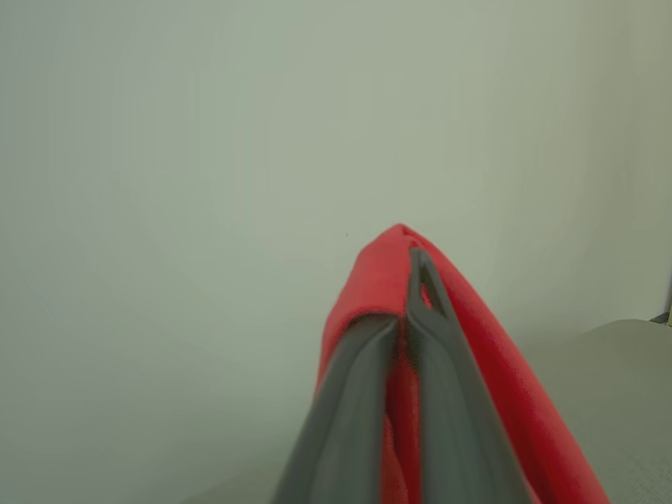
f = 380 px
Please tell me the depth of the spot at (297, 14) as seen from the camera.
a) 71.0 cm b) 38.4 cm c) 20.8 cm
b
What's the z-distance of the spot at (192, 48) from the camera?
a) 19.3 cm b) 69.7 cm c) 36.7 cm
c
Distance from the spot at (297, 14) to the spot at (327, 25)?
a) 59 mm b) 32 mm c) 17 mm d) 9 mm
b
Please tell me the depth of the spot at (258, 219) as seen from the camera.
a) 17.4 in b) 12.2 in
a
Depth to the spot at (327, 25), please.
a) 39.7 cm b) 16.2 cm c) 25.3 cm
a
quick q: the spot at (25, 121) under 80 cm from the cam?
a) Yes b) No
a
